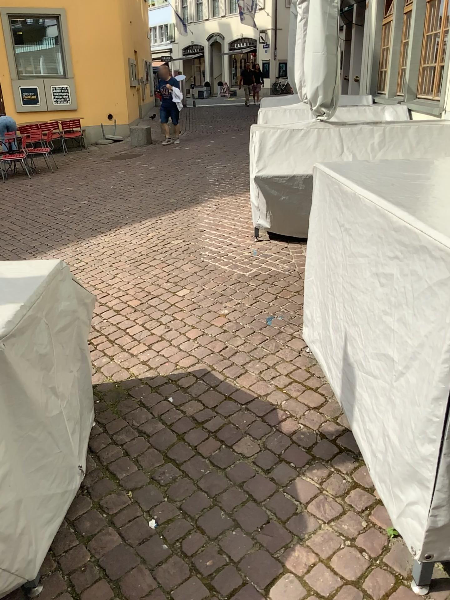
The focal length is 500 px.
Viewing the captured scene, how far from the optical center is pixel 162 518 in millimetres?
1781

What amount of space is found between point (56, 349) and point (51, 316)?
0.12m

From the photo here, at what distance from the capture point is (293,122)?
413 cm

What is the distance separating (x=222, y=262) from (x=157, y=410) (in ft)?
6.17

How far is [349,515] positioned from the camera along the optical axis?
1.70m

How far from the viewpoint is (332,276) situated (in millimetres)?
2121

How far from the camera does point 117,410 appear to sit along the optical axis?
7.87 feet

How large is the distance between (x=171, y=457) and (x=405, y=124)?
3389 millimetres

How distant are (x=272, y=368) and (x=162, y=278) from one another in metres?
1.56

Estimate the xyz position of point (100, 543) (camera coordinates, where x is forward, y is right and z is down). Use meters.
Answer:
(1.71, -0.42, 0.86)

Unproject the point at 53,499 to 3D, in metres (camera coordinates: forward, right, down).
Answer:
(1.65, -0.56, 0.68)

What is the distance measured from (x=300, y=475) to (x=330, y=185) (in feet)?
3.87

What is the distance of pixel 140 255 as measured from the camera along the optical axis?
174 inches

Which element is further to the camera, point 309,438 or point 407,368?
point 309,438

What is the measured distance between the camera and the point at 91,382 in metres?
2.63

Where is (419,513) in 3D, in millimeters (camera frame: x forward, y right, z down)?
(1379, 541, 608)

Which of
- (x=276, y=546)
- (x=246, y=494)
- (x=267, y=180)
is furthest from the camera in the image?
(x=267, y=180)

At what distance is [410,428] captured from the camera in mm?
1368

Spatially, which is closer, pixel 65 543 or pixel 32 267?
pixel 65 543

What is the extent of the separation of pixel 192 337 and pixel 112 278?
1.32 m

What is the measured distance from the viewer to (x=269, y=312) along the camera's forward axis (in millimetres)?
3148

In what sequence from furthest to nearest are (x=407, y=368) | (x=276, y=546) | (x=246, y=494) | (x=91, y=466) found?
(x=91, y=466) > (x=246, y=494) > (x=276, y=546) > (x=407, y=368)

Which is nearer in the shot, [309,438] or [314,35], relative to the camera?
[309,438]
